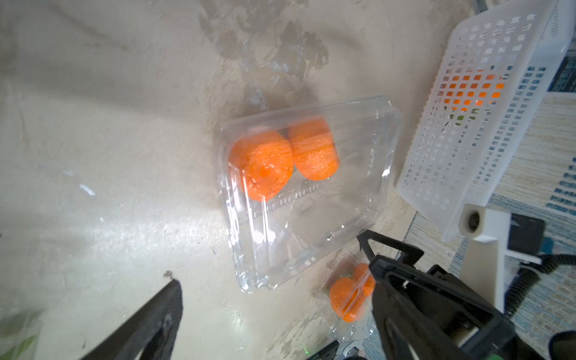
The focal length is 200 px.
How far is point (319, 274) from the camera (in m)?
0.351
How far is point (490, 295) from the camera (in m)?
0.169
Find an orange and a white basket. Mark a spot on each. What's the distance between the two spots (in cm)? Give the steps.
Orange: pixel (261, 154), depth ≈ 16.1 cm
White basket: pixel (507, 46), depth ≈ 25.7 cm
Gap across the image ≈ 33.6 cm
Depth gap = 25.7 − 16.1 = 9.6 cm
Distance = √(gap across the image² + depth gap²) = √(33.6² + 9.6²) = 34.9 cm
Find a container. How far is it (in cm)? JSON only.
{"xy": [292, 219], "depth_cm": 26.1}
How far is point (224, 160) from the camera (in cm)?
18.0
